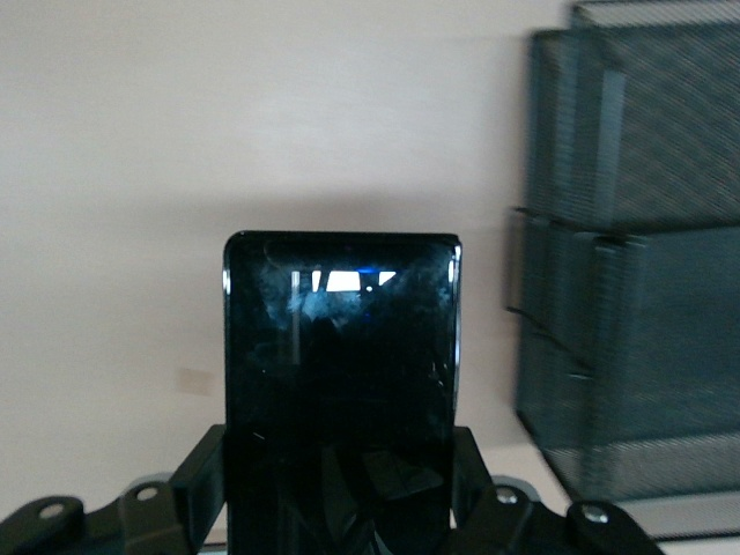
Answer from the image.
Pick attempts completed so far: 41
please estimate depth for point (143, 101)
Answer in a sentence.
In camera coordinates, point (143, 101) has a depth of 0.335 m.
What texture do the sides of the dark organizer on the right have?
They have a fine wire mesh texture.
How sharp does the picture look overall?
Somewhat blurry and grainy
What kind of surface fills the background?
A plain, pale, off-white surface
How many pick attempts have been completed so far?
41 pick attempts have been completed so far.
